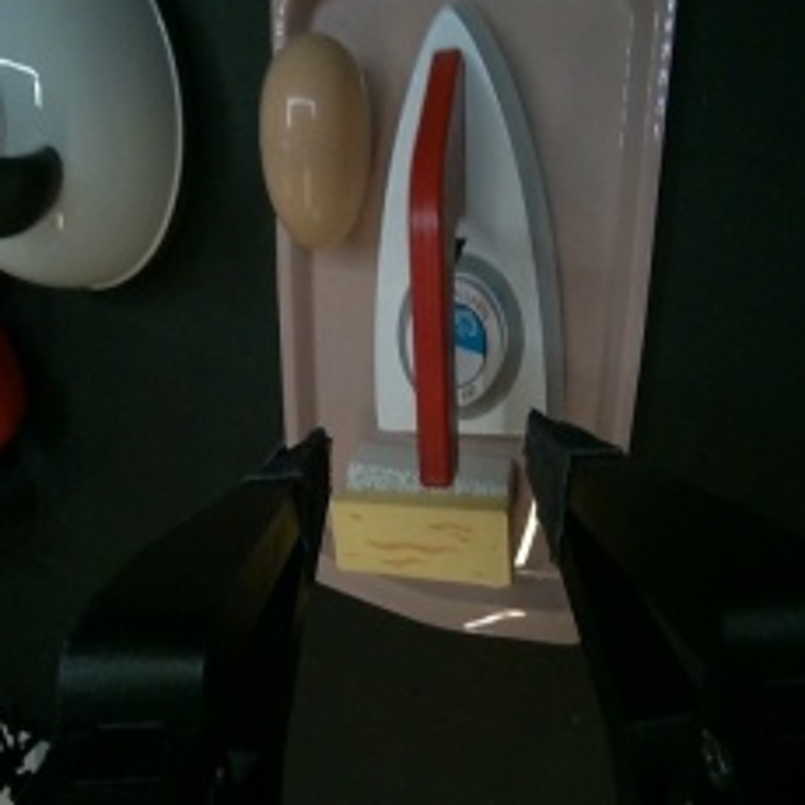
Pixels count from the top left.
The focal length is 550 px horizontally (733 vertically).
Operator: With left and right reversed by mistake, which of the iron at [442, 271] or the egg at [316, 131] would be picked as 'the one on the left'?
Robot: the iron
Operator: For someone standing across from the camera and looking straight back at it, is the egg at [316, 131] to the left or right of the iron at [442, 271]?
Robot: right
